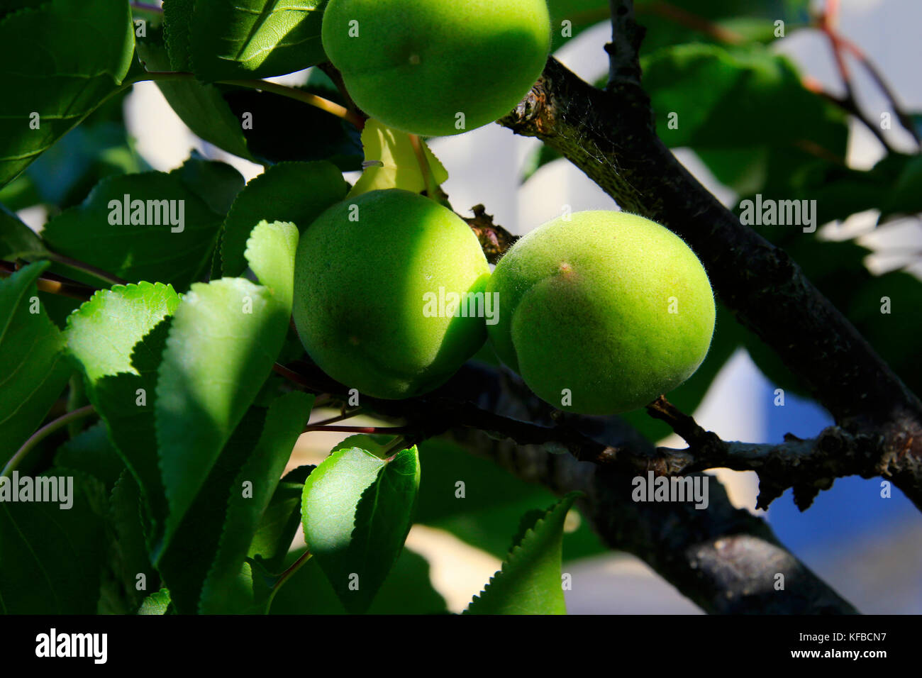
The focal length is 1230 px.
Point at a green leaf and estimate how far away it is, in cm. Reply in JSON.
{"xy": [210, 380], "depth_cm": 19.2}
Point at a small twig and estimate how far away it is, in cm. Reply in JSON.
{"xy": [259, 86], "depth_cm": 23.4}
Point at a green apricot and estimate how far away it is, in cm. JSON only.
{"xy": [602, 310], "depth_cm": 20.3}
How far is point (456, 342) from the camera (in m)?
0.217
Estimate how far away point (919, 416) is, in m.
0.263
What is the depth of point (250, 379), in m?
0.197
